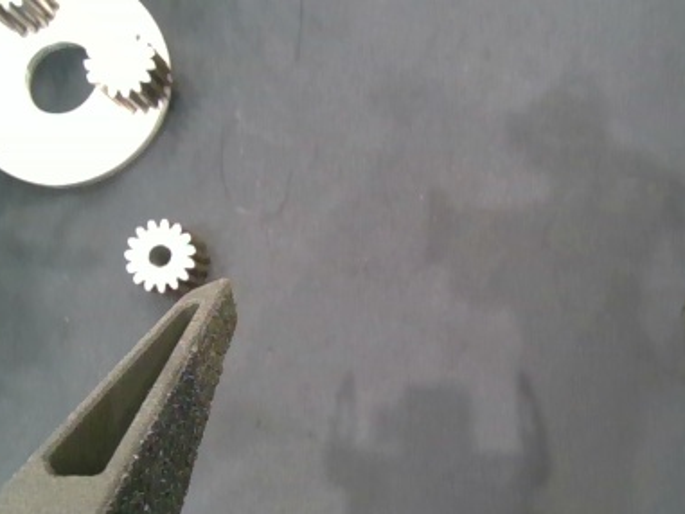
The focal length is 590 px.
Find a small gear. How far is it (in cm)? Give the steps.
Location: (168, 266)
Edge pixels: (129, 261), (204, 250)
Size in the image = √((204 − 129)² + (261 − 250)²) = 76 px
True size ≈ 4.3 cm
Distance from the camera = focal length × true size ÷ size in the image = 590 × 4.3 ÷ 76 = 33.4 cm
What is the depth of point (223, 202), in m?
0.370
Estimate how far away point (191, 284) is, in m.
0.362
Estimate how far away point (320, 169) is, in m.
0.369
